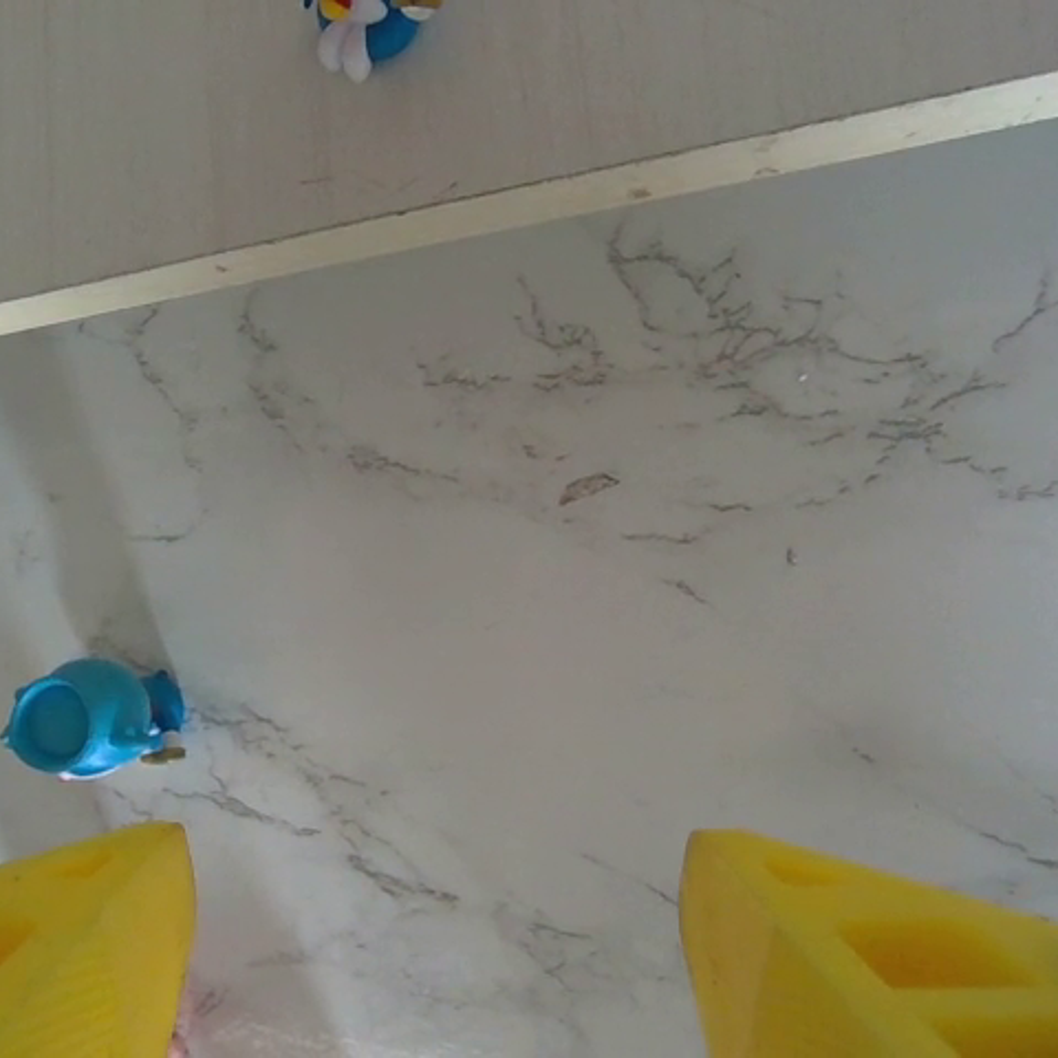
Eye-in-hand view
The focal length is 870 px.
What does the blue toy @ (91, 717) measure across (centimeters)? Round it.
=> ~3 centimeters
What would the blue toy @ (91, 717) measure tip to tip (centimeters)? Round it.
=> ~5 centimeters
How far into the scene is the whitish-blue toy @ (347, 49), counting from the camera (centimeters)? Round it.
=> ~16 centimeters
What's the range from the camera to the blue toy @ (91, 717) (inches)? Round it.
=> ~8 inches
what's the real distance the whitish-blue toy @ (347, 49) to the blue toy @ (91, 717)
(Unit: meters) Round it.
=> ~0.15 meters
